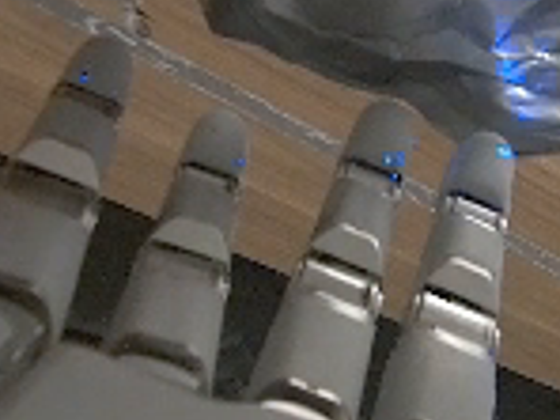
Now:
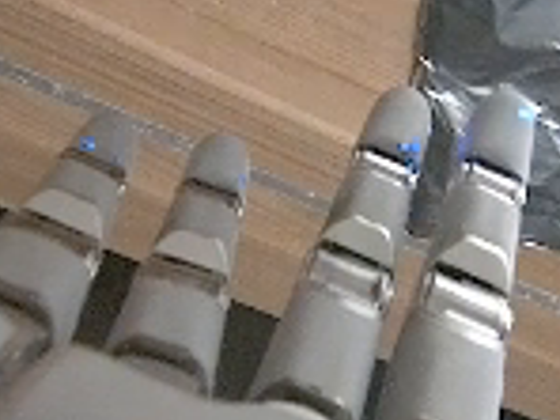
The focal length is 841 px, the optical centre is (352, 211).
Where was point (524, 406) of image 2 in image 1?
hidden
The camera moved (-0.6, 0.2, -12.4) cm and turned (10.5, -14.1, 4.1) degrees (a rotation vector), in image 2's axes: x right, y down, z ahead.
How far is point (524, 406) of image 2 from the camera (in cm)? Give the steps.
Same point in image 1: hidden, so can't triangulate
Depth ≈ 66.5 cm
